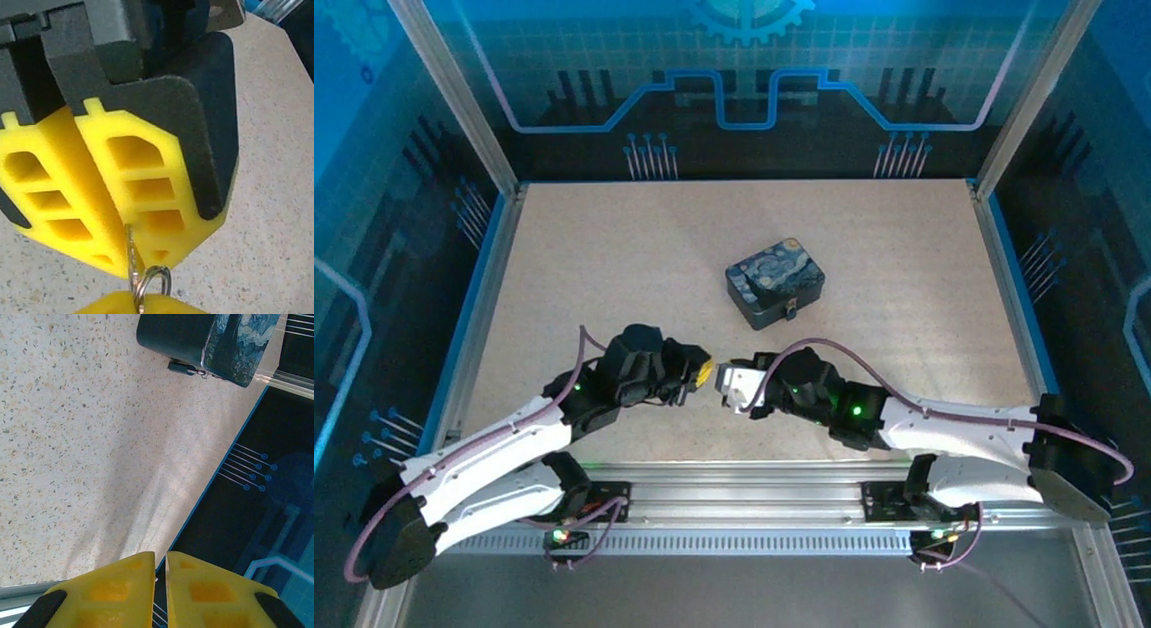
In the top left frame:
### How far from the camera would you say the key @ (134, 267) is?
10.1 cm

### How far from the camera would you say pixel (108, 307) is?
8.3 cm

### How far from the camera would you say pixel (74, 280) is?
28.2 cm

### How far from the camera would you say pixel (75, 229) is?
11.6 cm

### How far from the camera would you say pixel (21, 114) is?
8.8 cm

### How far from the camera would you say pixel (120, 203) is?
9.9 cm

